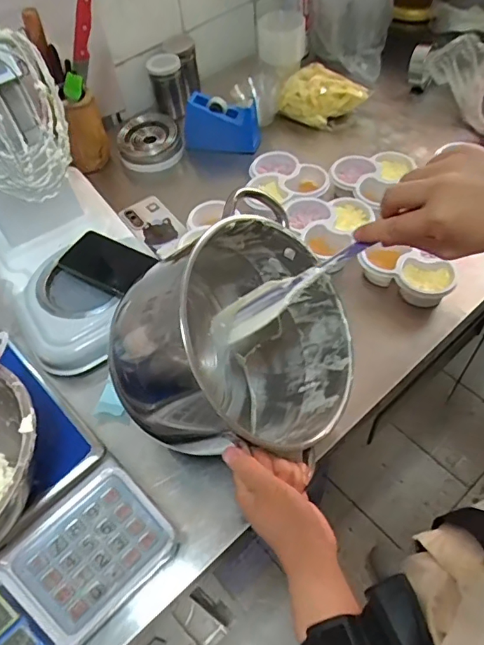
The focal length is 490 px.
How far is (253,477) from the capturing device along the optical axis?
421 millimetres

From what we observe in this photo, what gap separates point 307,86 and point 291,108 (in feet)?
0.162

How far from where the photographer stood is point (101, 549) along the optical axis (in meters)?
0.483

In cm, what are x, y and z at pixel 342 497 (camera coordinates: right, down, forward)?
(26.2, 45.5, 128.1)

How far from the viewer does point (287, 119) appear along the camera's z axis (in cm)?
97.0

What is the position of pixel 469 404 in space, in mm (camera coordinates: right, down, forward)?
(646, 234, 1399)

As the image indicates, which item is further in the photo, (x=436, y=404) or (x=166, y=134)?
(x=436, y=404)

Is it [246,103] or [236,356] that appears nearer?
[236,356]

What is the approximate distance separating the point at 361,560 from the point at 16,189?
1126 mm

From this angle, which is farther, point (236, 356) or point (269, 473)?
point (236, 356)

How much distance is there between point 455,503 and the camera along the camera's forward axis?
1.272 metres

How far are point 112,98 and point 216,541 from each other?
34.31 inches

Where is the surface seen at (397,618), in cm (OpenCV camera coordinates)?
(11.3, 21.6, 35.9)

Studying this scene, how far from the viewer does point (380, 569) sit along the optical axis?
1.188 meters

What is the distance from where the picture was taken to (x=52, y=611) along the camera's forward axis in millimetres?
460

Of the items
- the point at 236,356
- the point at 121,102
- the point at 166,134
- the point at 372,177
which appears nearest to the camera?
the point at 236,356

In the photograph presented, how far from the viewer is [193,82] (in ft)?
3.347

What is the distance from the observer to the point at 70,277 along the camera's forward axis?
731mm

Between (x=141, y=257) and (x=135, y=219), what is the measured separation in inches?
5.34

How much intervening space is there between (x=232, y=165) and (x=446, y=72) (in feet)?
1.498

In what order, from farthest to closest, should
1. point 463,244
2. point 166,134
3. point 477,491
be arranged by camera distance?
point 477,491 > point 166,134 > point 463,244

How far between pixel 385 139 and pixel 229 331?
0.640m

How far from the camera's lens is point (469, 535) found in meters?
0.412
